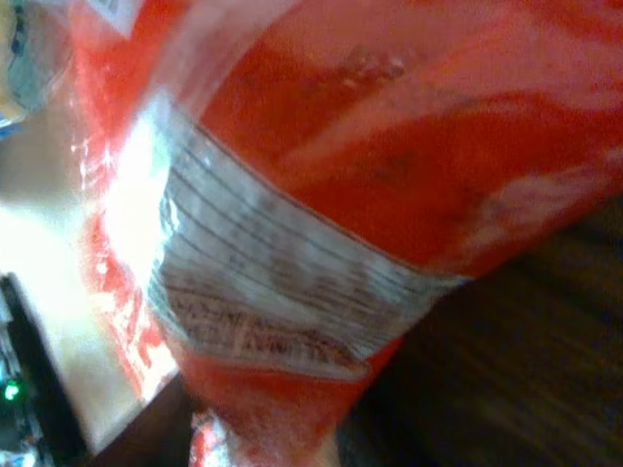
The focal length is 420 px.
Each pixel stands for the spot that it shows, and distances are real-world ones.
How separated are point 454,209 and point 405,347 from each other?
0.105 feet

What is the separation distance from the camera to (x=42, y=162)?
277 mm

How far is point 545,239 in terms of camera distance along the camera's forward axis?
0.211ft

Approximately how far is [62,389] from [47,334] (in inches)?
2.12

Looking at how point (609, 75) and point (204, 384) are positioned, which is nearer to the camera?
point (609, 75)

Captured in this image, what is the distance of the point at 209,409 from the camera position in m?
0.08

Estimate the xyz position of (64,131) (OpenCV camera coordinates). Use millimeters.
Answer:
(-142, -59, 227)

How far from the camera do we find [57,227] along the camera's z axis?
0.27 metres

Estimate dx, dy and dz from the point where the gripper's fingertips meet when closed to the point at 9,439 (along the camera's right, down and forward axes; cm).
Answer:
(-27.1, 15.8, 26.9)

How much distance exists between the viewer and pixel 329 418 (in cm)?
8.3

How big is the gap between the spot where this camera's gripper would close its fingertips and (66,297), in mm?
258

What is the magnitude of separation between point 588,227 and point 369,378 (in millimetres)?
44

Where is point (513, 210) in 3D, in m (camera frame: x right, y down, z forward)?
(0.029, -0.003, 0.065)

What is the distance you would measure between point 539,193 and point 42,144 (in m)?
0.30

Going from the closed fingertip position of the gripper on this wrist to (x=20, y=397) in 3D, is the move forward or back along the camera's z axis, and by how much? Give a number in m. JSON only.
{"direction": "forward", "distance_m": 0.273}

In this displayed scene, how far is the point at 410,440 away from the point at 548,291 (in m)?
0.03

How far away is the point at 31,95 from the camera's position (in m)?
0.16

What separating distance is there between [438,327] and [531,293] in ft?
0.06

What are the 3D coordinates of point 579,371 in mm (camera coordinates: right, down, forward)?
(38, 20, 64)

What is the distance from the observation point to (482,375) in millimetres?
75

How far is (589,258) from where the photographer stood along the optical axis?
6.1cm

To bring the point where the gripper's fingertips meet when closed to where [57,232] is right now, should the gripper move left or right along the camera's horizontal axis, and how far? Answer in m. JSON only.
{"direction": "left", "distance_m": 0.166}

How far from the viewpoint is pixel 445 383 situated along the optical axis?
0.08m
